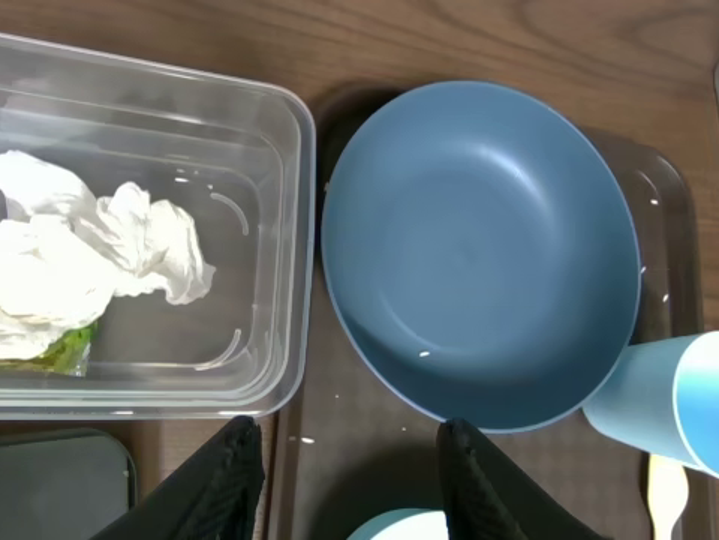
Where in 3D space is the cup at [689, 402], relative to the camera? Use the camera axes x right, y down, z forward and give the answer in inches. (8.4, 3.2, 11.8)
